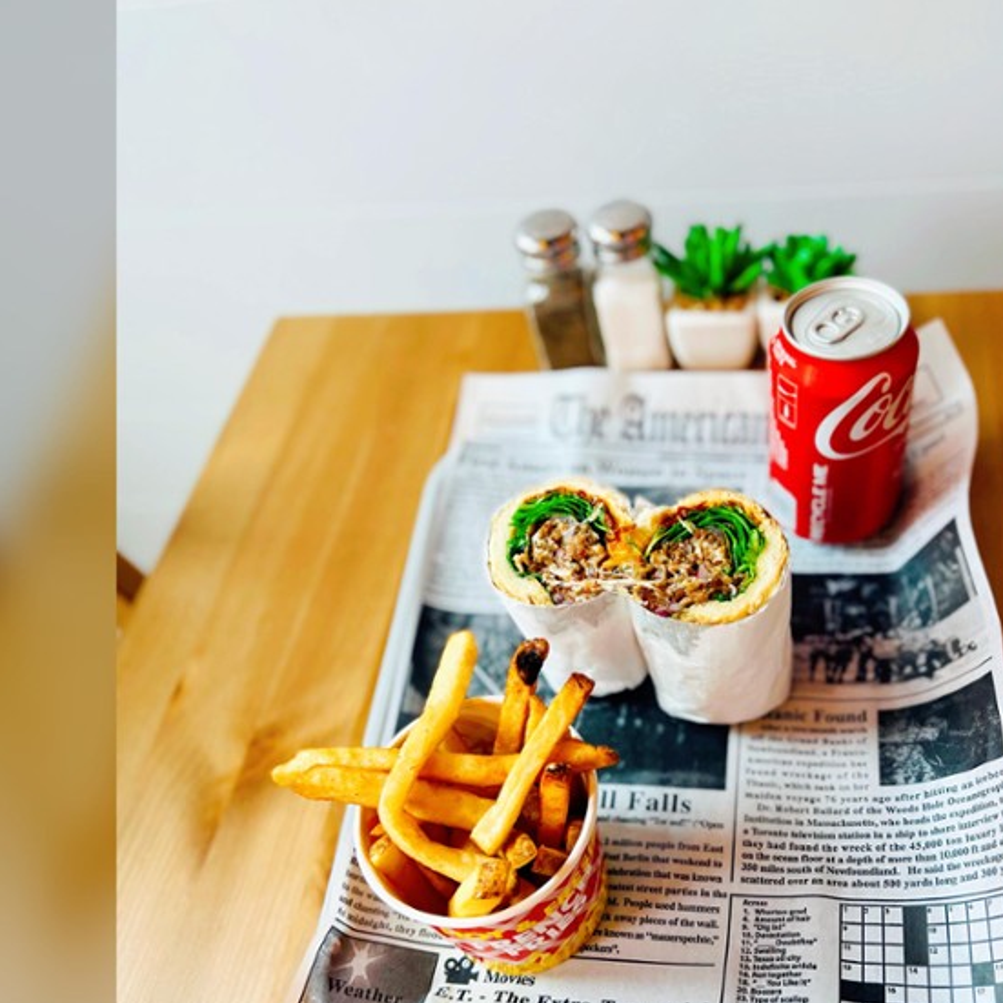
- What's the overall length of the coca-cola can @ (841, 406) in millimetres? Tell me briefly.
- Estimated 114 millimeters.
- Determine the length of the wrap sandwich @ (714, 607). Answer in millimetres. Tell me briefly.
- Estimated 94 millimeters.
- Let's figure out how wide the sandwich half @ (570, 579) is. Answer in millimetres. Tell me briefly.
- Close to 58 millimeters.
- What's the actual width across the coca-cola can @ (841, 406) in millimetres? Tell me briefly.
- About 59 millimeters.
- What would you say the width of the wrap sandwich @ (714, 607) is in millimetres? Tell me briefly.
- Just about 62 millimeters.
